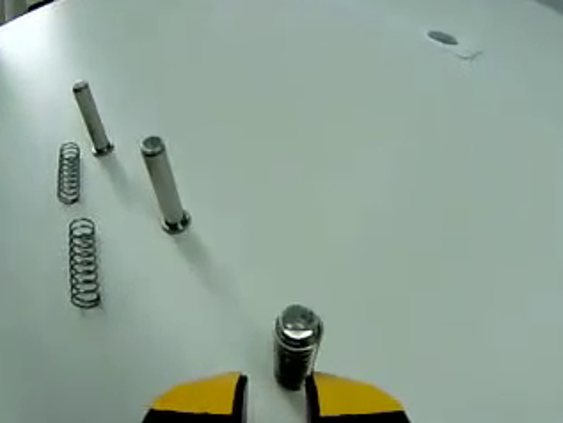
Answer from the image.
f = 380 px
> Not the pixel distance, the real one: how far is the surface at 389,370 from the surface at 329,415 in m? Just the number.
0.081
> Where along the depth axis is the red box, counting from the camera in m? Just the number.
Red box not found
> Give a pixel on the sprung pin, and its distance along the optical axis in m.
297,343, 0.106 m
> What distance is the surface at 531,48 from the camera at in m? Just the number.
0.412
